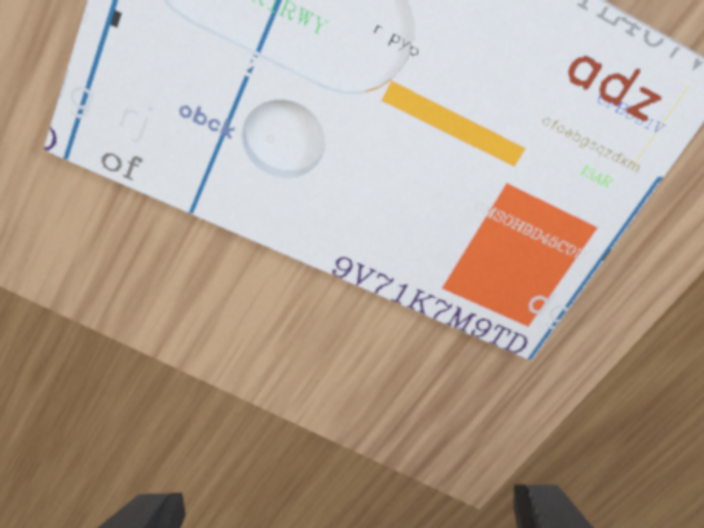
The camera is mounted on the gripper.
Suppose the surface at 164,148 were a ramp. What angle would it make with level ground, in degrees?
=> 0
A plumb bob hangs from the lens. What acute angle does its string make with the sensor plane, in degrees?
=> 60
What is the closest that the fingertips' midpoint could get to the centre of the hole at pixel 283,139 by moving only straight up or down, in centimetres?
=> 3.7
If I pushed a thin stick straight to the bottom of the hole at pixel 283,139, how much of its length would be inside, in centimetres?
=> 0.7
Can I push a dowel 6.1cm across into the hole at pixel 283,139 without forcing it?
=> no
